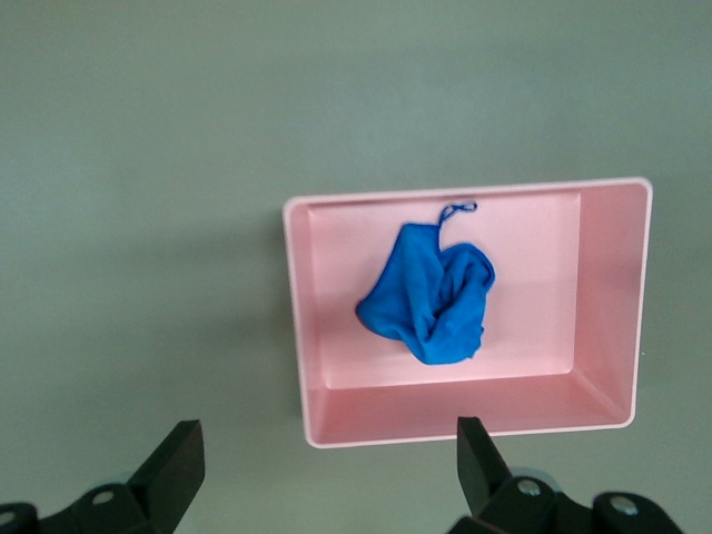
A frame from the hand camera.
Which of the bin at x=334, y=323 or the point at x=624, y=344 is the shorter distance from the camera?

The point at x=624, y=344

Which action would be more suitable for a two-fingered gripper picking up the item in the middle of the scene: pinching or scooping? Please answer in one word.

Pinching

Say the depth of the point at x=546, y=254.

0.484 m

I need to know: is the point at x=626, y=240 over 0.2 m from the camera? (Y/N)

Y

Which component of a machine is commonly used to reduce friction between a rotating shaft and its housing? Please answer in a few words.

A bearing

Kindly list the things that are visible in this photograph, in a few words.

Blue cloth item, pink bin, black gripper fingers, grey-green surface

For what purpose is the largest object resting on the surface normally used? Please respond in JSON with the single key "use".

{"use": "holding or storing small items"}

Work out how far the point at x=522, y=346 is from the camera's viewpoint.

0.507 m

